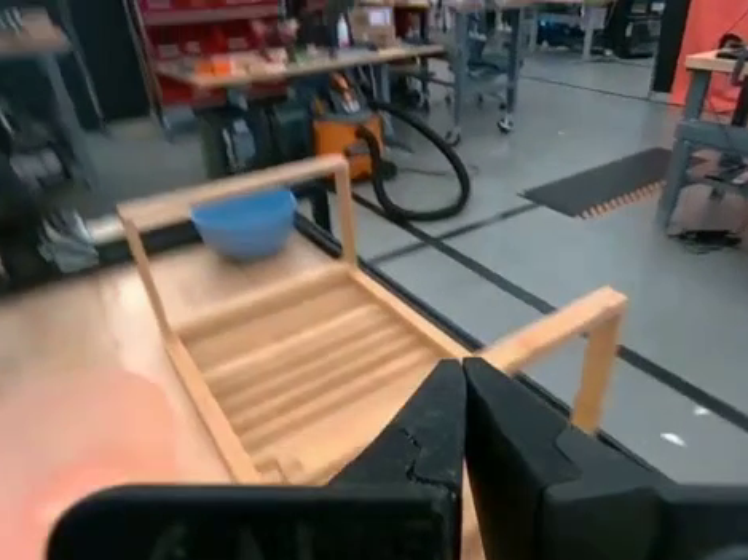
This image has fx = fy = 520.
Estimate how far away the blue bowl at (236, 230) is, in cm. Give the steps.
Real span ~ 12.7 cm
Edges: (202, 237), (292, 218)
Span in the image = sqrt((292 - 202)**2 + (237 - 218)**2) = 92 px
Distance from the camera = focal length * real span / span in the image = 520 * 12.7 / 92 = 71.8 cm
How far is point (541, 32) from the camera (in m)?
6.326
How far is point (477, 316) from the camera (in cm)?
202.4
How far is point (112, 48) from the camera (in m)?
3.634
